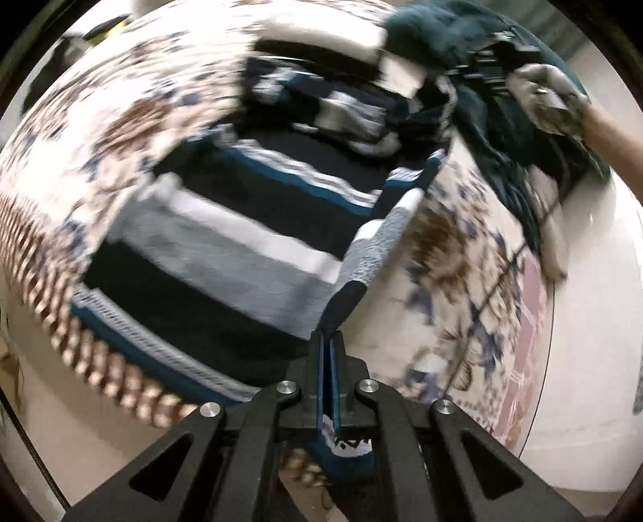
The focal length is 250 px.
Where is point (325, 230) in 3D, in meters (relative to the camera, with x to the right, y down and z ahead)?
(0.002, -0.047, 0.265)

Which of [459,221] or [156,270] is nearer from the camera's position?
[156,270]

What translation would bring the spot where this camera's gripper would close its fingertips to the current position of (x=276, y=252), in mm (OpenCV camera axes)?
(-47, -57, 116)

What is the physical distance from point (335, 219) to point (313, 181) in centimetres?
5.6

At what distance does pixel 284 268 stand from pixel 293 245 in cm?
2.7

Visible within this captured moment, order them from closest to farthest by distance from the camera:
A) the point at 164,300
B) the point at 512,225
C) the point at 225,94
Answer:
the point at 164,300, the point at 225,94, the point at 512,225

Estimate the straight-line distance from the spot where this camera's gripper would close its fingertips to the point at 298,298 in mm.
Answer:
114

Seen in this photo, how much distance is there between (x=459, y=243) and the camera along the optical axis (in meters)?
0.34

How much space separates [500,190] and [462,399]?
436mm

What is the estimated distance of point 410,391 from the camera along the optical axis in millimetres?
262

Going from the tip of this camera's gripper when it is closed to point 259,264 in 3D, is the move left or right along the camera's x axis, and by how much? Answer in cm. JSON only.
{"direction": "left", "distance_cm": 6.4}

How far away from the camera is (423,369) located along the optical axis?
0.28 meters

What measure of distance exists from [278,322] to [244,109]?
29.7 cm

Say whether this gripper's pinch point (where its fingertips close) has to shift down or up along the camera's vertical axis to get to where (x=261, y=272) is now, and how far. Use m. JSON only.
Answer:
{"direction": "up", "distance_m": 0.036}

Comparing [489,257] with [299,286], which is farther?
[489,257]

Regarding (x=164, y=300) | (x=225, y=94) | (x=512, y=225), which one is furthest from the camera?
(x=512, y=225)

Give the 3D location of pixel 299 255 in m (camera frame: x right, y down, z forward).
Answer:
(-0.025, -0.019, 0.251)

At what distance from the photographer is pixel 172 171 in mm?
236

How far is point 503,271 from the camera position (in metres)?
0.36

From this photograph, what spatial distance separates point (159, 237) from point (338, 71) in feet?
1.42

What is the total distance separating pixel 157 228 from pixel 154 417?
0.21m

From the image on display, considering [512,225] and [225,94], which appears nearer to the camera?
[225,94]

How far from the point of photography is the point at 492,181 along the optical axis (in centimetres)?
41.6

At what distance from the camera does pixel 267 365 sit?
22.1cm

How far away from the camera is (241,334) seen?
22.2 centimetres

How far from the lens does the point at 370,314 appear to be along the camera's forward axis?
272 millimetres

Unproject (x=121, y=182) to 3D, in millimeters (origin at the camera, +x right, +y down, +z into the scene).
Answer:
(-256, -116, 216)
